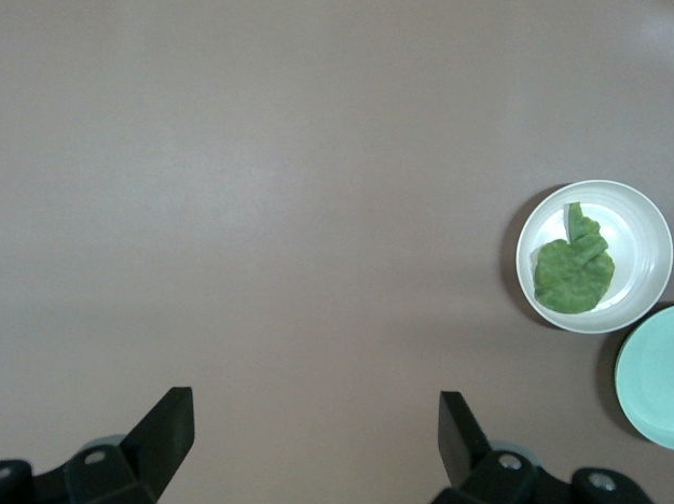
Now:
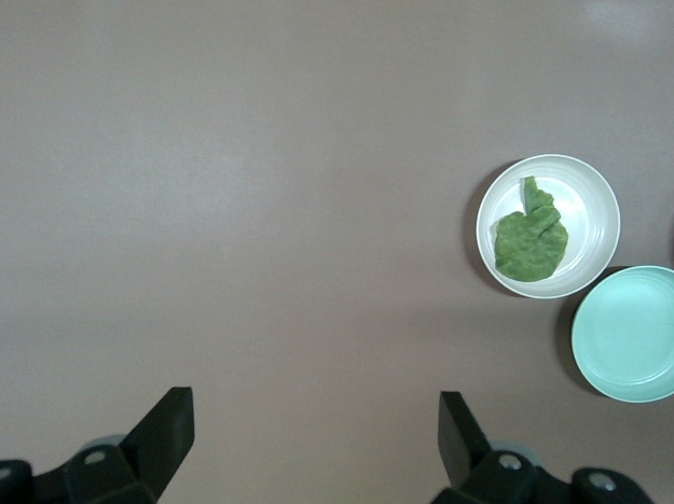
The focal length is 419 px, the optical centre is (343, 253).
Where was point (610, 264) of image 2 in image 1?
[661, 299]
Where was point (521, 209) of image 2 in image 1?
[564, 237]
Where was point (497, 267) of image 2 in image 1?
[536, 297]
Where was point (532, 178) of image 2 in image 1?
[577, 204]
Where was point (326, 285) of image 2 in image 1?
[353, 309]
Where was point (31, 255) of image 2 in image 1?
[51, 264]
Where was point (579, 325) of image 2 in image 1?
[624, 363]
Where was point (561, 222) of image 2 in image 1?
[607, 252]
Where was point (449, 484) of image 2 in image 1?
on the gripper
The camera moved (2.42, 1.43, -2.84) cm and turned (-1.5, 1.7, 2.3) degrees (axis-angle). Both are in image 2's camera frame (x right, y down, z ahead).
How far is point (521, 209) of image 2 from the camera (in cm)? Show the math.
Same point in image 1: (564, 237)
Lens distortion: small
Without the rotation = (564, 237) rotated by (1.5, -1.7, -2.3) degrees = (548, 218)
Parallax in x = 548 − 521 = 27 px
Pixels from centre = 548 − 343 = 205 px
Depth = (focal length × move right − pixels from centre × move ahead) / parallax = (419 × 2.42 − 205 × (-2.84)) / 27 = (1013.98 − (-582.2)) / 27 = 1596.18 / 27 = 59.1 cm
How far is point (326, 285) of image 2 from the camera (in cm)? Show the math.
Same point in image 1: (353, 309)
Lens distortion: small
Without the rotation = (353, 309) rotated by (1.5, -1.7, -2.3) degrees = (343, 298)
Parallax in x = 343 − 326 = 17 px
Pixels from centre = 343 − 343 = 0 px
Depth = (focal length × move right − pixels from centre × move ahead) / parallax = (419 × 2.42 − 0 × (-2.84)) / 17 = (1013.98 − 0) / 17 = 1013.98 / 17 = 59.6 cm
